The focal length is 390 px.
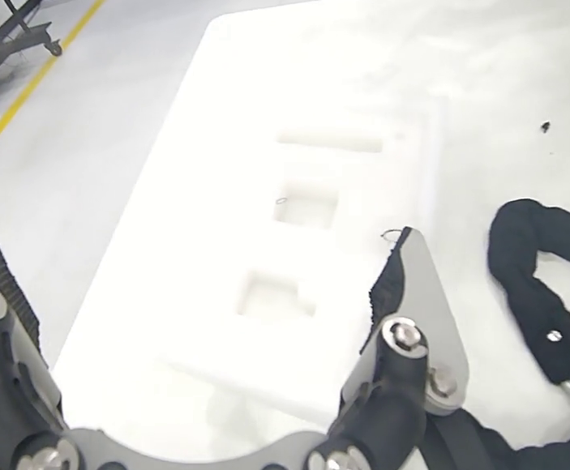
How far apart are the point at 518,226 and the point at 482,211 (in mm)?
41

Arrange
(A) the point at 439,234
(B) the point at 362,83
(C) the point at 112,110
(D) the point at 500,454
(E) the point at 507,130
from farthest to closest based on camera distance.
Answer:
(C) the point at 112,110
(B) the point at 362,83
(E) the point at 507,130
(A) the point at 439,234
(D) the point at 500,454

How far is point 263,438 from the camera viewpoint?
25.5cm

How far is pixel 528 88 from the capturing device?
449 millimetres

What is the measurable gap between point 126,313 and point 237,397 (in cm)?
12.4

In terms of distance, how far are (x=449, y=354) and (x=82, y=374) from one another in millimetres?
294

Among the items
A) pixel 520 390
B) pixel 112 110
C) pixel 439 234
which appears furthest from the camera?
pixel 112 110

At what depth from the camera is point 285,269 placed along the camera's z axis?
30.6 centimetres

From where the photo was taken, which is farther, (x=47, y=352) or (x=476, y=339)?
(x=47, y=352)

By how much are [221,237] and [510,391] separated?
22.3 cm

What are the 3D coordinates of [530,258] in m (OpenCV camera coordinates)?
(0.174, 0.016, 0.316)

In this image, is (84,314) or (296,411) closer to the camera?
(296,411)

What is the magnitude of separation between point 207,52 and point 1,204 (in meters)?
1.31

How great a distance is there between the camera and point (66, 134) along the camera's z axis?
157.6 centimetres

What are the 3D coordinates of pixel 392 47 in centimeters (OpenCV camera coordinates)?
(14.0, -24.3, 52.4)

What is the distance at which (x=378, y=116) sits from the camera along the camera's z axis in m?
0.39

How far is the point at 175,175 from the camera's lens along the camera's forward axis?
0.42 m

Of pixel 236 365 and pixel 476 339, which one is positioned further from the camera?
pixel 476 339

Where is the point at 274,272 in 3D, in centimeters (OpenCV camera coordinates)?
(-0.8, 2.9, 30.5)

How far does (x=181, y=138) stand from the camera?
462 millimetres

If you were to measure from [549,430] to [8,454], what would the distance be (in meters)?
0.30

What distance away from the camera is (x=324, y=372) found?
10.03 inches

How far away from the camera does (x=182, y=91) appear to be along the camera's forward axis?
528 mm
